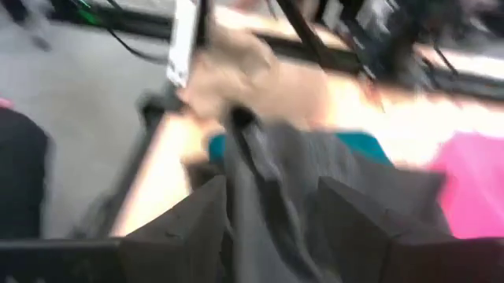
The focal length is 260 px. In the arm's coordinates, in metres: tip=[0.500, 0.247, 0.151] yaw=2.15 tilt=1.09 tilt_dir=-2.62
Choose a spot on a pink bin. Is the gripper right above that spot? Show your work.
Pink bin: pixel (469, 159)
Where the gripper would land: below the image
Error right in the image ≈ 0.257 m
Error up in the image ≈ 0.121 m
Image right, in the arm's axes = (cos(yaw), sin(yaw)) = (cos(2.15), sin(2.15)) = (-0.547, 0.837)
Image up, in the arm's axes = (-sin(yaw), cos(yaw)) = (-0.837, -0.547)
Move = error right × image right + error up × image up = 0.257 × (-0.547, 0.837) + 0.121 × (-0.837, -0.547) = (-0.242, 0.149) m
Target = tip + move = (0.500, 0.247) + (-0.242, 0.149) = (0.258, 0.396) m
Length of the move = √((-0.242)² + 0.149²) = 0.284 m
Lined up (within 0.02 m)? 0.284 ≥ 0.02, so no
